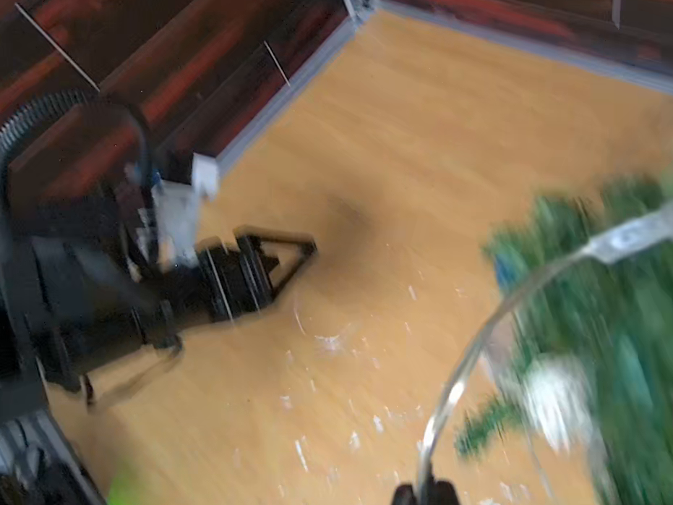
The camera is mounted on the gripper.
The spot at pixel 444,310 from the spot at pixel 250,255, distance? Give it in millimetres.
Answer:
About 209 mm apart.
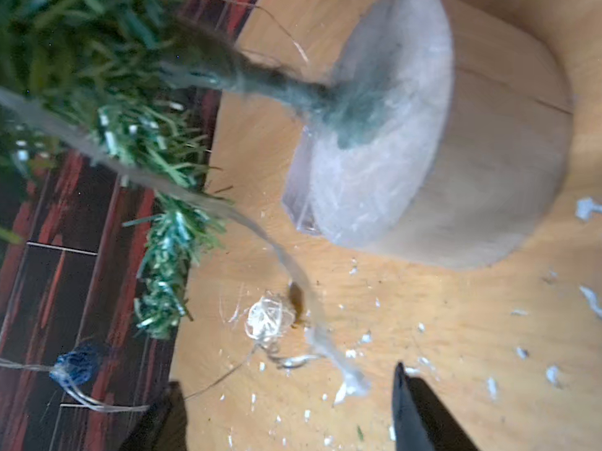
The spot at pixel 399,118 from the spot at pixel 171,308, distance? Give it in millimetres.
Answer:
About 141 mm apart.
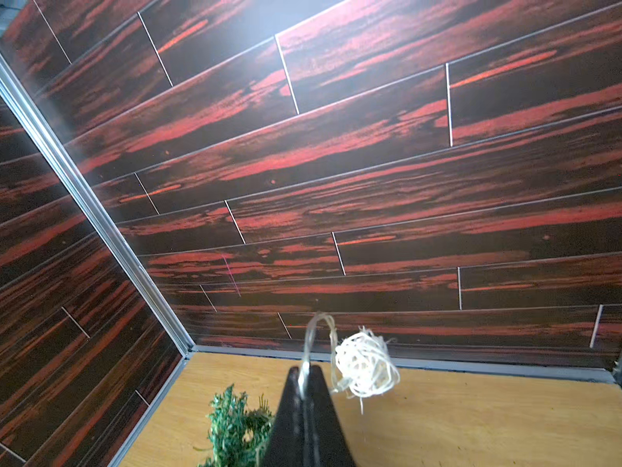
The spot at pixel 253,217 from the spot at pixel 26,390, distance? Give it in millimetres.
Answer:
About 662 mm apart.
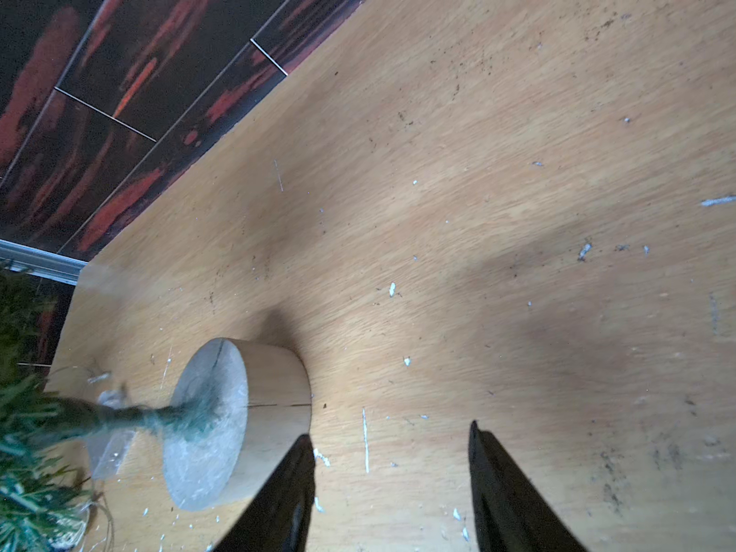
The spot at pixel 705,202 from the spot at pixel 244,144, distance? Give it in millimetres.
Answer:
About 439 mm apart.
